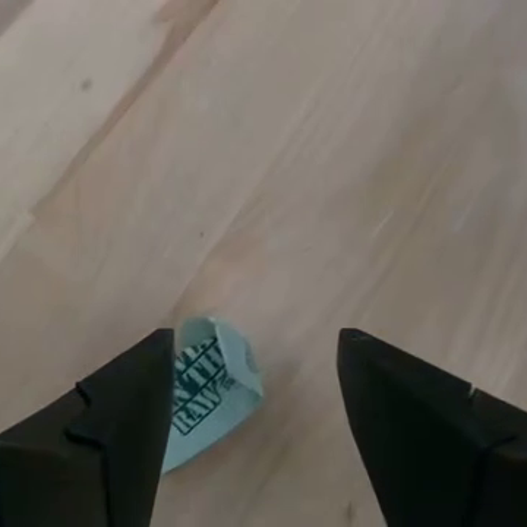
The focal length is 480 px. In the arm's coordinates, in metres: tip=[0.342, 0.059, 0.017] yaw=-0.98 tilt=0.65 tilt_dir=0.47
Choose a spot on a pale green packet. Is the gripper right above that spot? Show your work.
Pale green packet: pixel (210, 384)
Spot straight below the gripper: (242, 356)
Error right in the picture ≈ -0.009 m
Error up in the picture ≈ -0.007 m
Picture right, in the arm's axes = (cos(yaw), sin(yaw)) = (cos(-0.98), sin(-0.98)) = (0.557, -0.830)
Picture up, in the arm's axes = (-sin(yaw), cos(yaw)) = (0.830, 0.557)
Move = error right × picture right + error up × picture up = -0.009 × (0.557, -0.830) + (-0.007) × (0.830, 0.557) = (-0.011, 0.004) m
Target = tip + move = (0.342, 0.059) + (-0.011, 0.004) = (0.331, 0.063) m
Length of the move = √((-0.011)² + 0.004²) = 0.012 m
Lined up (within 0.02 m)? 0.012 < 0.02, so yes
